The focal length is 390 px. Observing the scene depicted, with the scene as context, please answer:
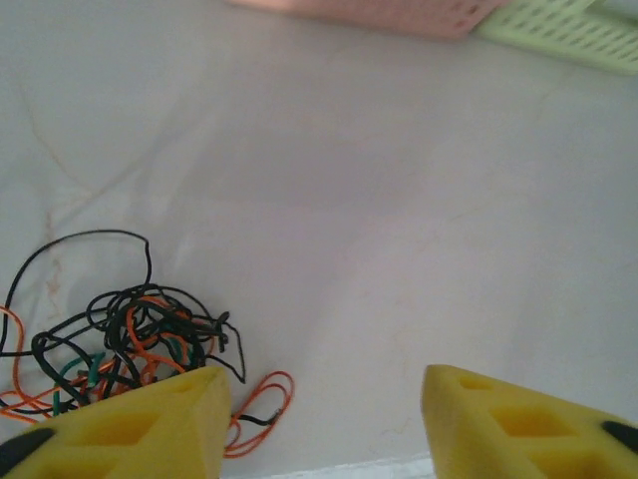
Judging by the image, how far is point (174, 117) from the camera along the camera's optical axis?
0.246 meters

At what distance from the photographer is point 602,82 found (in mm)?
366

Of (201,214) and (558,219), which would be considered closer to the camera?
(201,214)

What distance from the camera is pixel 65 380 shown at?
175mm

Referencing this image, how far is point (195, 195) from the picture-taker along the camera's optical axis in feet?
0.789

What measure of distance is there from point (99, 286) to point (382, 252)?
0.572 feet

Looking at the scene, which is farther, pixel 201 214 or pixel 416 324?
pixel 416 324

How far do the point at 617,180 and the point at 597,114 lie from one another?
63 millimetres

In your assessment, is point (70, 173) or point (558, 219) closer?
point (70, 173)

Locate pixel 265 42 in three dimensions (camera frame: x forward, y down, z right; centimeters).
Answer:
(27.3, -13.8, -3.8)

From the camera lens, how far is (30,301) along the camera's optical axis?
0.206m

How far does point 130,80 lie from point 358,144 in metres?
0.154

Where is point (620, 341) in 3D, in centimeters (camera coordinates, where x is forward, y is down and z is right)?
(31.4, 8.3, 24.4)

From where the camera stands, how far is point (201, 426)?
0.076 m

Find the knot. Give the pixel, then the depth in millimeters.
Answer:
(110, 344), 186 millimeters

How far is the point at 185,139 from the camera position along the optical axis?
0.245 metres

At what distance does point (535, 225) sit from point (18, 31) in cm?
37.6

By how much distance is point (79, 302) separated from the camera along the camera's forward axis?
0.212 metres
